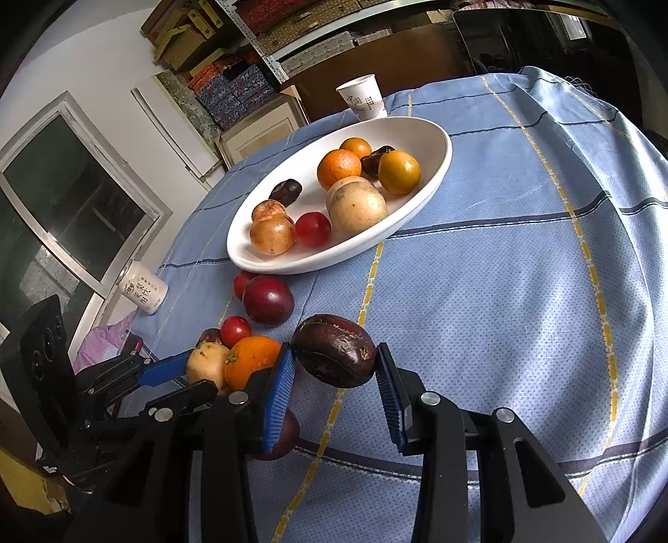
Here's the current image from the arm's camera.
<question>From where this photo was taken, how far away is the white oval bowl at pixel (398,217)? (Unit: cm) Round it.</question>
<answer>The distance from the camera to the white oval bowl at pixel (398,217) is 16 cm.</answer>
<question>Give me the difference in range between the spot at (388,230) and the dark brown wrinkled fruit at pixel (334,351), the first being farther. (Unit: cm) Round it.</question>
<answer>From the viewpoint, the spot at (388,230) is farther than the dark brown wrinkled fruit at pixel (334,351) by approximately 6 cm.</answer>
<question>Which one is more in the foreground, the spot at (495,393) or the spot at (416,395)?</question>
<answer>Looking at the spot at (495,393) and the spot at (416,395), what sits nearer the lens is the spot at (416,395).</answer>
